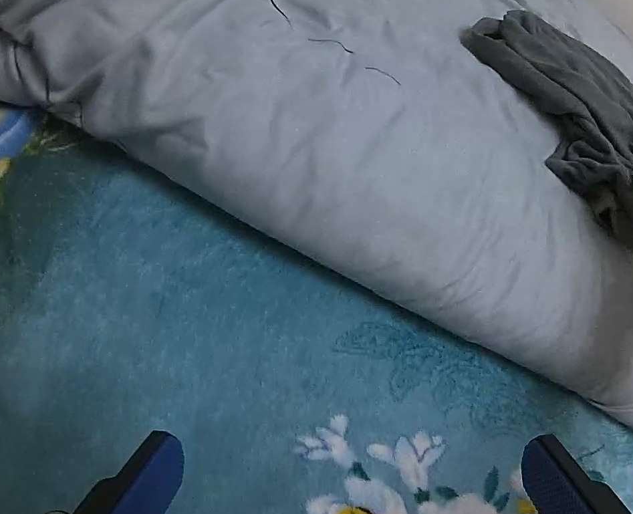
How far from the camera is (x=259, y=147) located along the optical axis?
209 mm

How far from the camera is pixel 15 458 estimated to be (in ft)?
0.530

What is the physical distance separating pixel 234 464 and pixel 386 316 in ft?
0.424

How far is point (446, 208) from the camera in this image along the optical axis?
0.219 metres

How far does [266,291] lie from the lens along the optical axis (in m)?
0.245

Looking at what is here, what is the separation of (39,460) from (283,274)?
18.3 centimetres

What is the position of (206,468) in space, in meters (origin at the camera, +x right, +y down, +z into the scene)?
(-0.061, 0.111, 0.194)

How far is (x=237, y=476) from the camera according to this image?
0.644 ft

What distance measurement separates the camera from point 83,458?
17.5 centimetres

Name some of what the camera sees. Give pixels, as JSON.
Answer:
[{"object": "teal flowered blanket", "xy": [209, 379]}, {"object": "duvet", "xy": [276, 78]}, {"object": "garment", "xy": [577, 105]}]

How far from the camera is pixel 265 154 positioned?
0.209 metres

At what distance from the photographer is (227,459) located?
7.83 inches

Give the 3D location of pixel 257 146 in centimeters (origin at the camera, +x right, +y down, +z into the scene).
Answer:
(-3.1, -5.8, 20.9)

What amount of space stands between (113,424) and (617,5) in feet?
4.365
